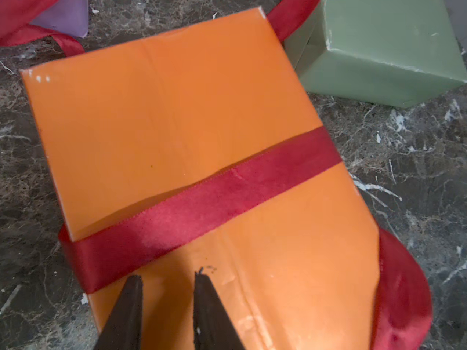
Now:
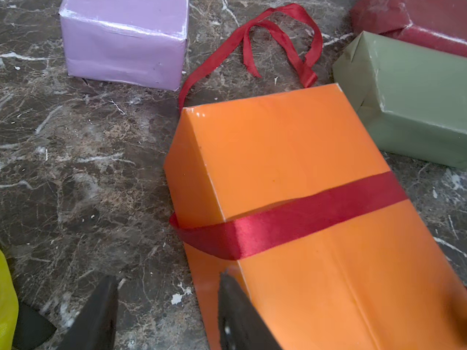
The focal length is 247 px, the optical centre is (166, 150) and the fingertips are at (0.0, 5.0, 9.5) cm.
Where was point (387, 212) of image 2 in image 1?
[313, 184]
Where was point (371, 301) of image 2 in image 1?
[278, 308]
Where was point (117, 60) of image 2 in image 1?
out of view
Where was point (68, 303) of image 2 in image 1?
out of view
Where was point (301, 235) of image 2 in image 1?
[185, 241]
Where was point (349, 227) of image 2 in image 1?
[258, 214]
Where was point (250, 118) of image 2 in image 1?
[124, 74]
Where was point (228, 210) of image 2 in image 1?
[76, 222]
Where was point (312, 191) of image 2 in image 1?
[208, 171]
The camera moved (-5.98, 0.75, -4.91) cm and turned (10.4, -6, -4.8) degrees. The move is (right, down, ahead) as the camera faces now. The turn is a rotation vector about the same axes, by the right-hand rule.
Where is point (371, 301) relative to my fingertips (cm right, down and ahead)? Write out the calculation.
Match in image 1: (278, 308)
Lens distortion: small
Corrected for the turn = (278, 308) rotated by (-10.4, 6, 4.8) degrees = (313, 406)
Parallax in y = 406 - 301 = 105 px
Pixels from centre = 406 - 150 = 256 px
Depth = (focal length × move down - pixels from centre × move ahead) / parallax = (247 × 0.75 - 256 × (-4.91)) / 105 = (185.25 - (-1256.96)) / 105 = 1442.21 / 105 = 13.7 cm
Right of the camera ≈ 11.4 cm
Down from the camera ≈ 7.9 cm
Offset = (right, down, depth) - fingertips = (11.4, 7.9, 13.7) - (0.0, 5.0, 9.5) = (11.4, 2.9, 4.2) cm
Would the fingertips close on that exact spot? no
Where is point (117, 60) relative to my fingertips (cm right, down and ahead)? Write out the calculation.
Match in image 1: out of view, so can't triangulate
Depth ≈ 27.7 cm
Right of the camera ≈ -5.5 cm
Down from the camera ≈ -9.4 cm
Offset = (right, down, depth) - fingertips = (-5.5, -9.4, 27.7) - (0.0, 5.0, 9.5) = (-5.5, -14.4, 18.2) cm
Would the fingertips close on that exact spot? no
